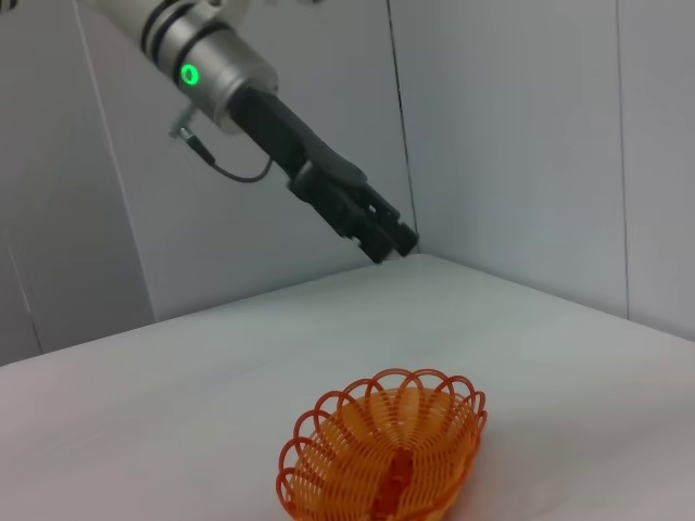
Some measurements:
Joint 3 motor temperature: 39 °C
<question>Find the distance between the basket seen at x=381, y=459 and the camera.</question>
<answer>I'd say 421 millimetres.</answer>
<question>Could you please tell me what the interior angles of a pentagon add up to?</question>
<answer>The interior angles of a pentagon add up to 540 degrees.</answer>
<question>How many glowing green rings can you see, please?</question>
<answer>One</answer>
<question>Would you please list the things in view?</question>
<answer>There is an orange woven basket with a red object inside, a white table, a robot arm with a black gripper and a cable, and pale grey wall panels.</answer>
<question>Find the distance between the surface at x=624, y=154 and the camera.</question>
<answer>About 604 millimetres from the camera.</answer>
<question>How much distance separates the camera from the surface at x=100, y=427?</question>
<answer>596 millimetres or so.</answer>
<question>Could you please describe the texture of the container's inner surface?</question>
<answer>Woven, with thin strands</answer>
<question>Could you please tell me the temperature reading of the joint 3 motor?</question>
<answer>39 °C</answer>
<question>What margin of depth does the surface at x=675, y=131 have over the surface at x=368, y=435?</question>
<answer>Close to 106 millimetres.</answer>
